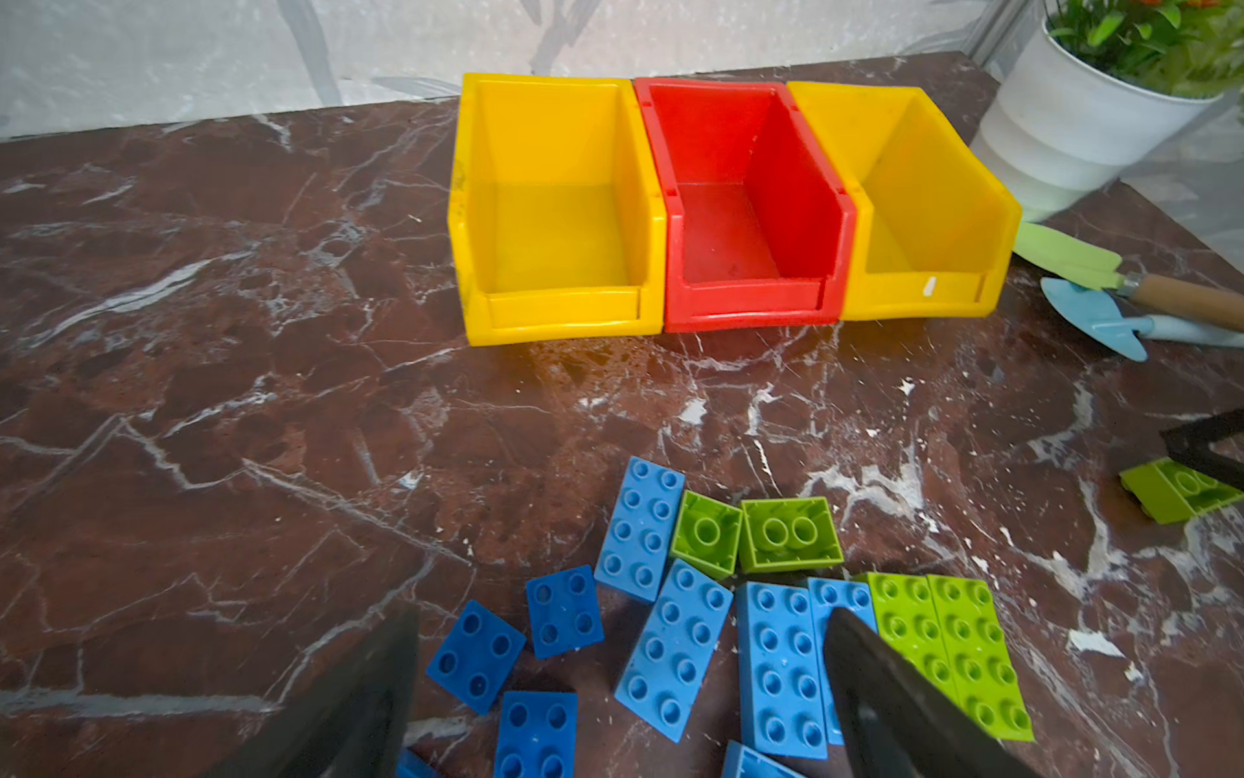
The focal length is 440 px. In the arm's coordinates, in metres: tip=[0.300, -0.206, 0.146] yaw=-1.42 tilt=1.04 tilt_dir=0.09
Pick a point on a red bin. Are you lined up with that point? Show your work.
Red bin: at (808, 168)
Spot straight below the gripper: (588, 666)
Gap right in the image ≈ 0.139 m
Gap up in the image ≈ 0.268 m
Image right, in the arm's axes = (cos(yaw), sin(yaw)) = (cos(-1.42), sin(-1.42)) = (0.150, -0.989)
Image up, in the arm's axes = (-sin(yaw), cos(yaw)) = (0.989, 0.150)
Move = gap right * image right + gap up * image up = 0.139 * (0.150, -0.989) + 0.268 * (0.989, 0.150) = (0.286, -0.097) m
Target = tip + move = (0.300, -0.206) + (0.286, -0.097) = (0.586, -0.303) m
Distance to move = sqrt(0.286^2 + (-0.097)^2) = 0.302 m
Lined up (within 0.02 m)? 0.302 >= 0.02, so no
